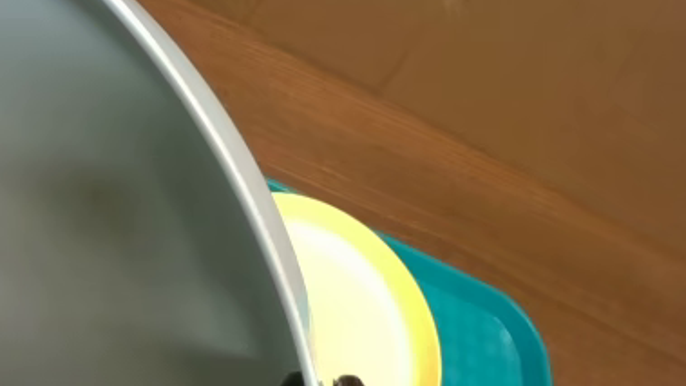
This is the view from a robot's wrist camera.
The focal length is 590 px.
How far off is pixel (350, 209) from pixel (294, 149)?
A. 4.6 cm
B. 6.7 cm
B. 6.7 cm
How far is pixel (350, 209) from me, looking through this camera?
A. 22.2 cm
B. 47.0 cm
B. 47.0 cm
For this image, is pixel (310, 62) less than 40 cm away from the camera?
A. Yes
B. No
B. No
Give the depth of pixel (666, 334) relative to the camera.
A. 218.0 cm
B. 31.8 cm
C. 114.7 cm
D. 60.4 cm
D. 60.4 cm
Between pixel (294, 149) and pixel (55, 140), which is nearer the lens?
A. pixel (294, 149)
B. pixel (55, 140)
B. pixel (55, 140)
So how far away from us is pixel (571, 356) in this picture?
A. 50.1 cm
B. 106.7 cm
A. 50.1 cm
